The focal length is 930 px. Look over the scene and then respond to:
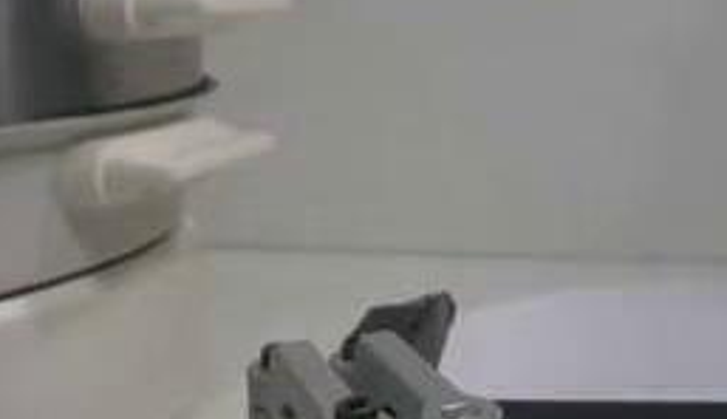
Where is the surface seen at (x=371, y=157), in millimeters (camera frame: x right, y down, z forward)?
(8, -40, 713)

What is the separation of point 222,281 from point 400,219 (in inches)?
5.25

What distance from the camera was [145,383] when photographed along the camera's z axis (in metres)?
0.432

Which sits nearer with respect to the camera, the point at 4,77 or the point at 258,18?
the point at 4,77

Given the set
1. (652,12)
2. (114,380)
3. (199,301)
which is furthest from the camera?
(652,12)

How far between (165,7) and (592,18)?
37.0 centimetres

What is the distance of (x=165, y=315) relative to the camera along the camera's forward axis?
443mm

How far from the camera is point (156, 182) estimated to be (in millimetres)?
381

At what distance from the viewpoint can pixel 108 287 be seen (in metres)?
0.405

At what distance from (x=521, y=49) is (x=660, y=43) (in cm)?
10.2

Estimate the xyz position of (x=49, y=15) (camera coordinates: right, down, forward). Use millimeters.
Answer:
(-109, -70, 357)

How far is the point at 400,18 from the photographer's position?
26.69 inches

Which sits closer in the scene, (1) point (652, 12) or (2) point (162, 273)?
(2) point (162, 273)

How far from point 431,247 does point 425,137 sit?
8.6cm

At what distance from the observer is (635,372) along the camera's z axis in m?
0.462

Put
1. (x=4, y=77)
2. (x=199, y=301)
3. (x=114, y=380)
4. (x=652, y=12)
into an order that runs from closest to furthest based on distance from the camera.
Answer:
(x=4, y=77)
(x=114, y=380)
(x=199, y=301)
(x=652, y=12)

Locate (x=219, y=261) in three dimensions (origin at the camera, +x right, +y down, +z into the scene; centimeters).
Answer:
(-10.0, 3.6, 72.9)

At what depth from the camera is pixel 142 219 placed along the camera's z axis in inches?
16.54

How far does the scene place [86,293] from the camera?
0.395m

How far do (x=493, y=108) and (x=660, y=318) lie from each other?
9.47 inches

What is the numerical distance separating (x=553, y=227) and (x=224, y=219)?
0.248 metres

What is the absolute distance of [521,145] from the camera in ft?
2.251
